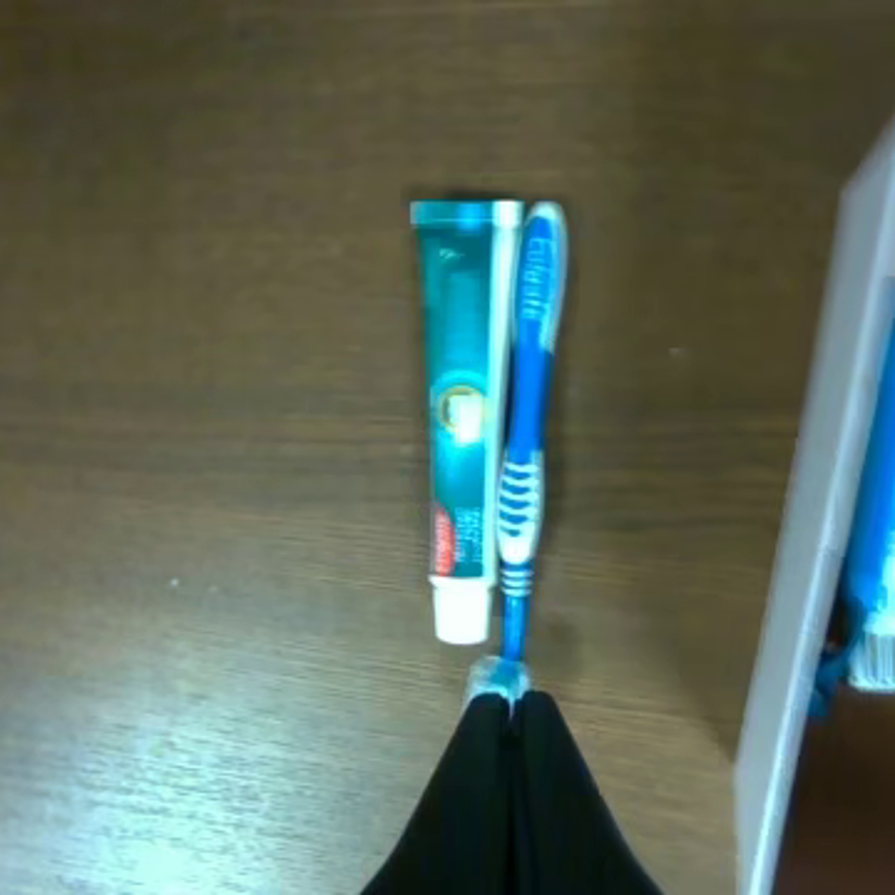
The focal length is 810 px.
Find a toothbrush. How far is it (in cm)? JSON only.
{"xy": [545, 237], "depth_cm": 25.9}
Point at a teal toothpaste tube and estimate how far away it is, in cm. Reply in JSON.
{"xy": [466, 232], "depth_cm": 26.5}
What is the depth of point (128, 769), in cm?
33.4
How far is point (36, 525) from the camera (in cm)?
33.2
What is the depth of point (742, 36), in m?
0.248
